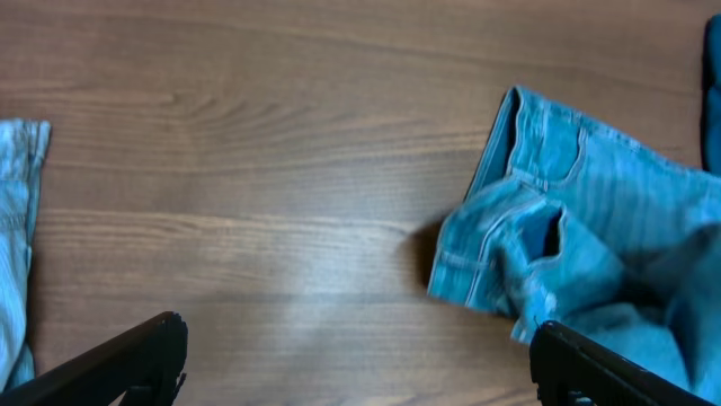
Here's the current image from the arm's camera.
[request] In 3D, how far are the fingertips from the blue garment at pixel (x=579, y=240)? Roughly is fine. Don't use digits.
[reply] Three hundred eight millimetres
